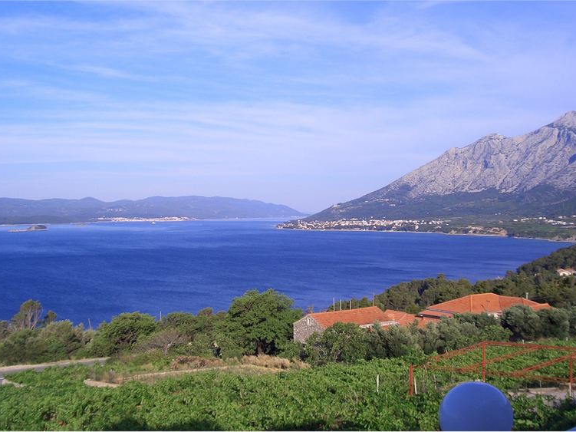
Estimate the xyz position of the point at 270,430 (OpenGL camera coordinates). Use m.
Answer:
(-0.20, -2.40, -5.33)

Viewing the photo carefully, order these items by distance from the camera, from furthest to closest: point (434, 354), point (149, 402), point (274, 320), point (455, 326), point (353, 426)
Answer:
1. point (274, 320)
2. point (455, 326)
3. point (434, 354)
4. point (149, 402)
5. point (353, 426)

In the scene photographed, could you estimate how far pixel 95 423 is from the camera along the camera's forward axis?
579cm

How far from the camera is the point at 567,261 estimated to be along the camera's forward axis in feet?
120

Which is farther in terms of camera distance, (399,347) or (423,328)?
(423,328)

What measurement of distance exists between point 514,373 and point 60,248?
7395 cm

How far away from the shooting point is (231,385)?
7472 millimetres

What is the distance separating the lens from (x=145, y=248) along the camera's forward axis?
7027 centimetres

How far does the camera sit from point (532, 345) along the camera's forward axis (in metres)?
9.72

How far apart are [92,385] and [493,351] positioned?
7.93 metres

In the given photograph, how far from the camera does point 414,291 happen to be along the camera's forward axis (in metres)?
29.6

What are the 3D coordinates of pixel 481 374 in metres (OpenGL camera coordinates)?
(3.00, -2.47, -7.38)

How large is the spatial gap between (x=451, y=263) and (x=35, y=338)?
46259 millimetres

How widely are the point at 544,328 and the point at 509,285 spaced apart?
12.1 m

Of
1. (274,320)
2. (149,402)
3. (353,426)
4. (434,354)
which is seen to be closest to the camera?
(353,426)

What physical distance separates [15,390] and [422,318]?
1538 cm

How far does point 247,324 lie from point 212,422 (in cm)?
952

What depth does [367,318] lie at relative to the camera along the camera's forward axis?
1669 cm

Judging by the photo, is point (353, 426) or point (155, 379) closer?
point (353, 426)

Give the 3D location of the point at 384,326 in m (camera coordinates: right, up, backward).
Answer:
(3.20, -3.66, -15.74)

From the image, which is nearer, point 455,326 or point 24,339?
point 455,326

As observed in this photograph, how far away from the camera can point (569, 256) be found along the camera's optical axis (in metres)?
37.5

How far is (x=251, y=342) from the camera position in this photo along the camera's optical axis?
14.8 metres
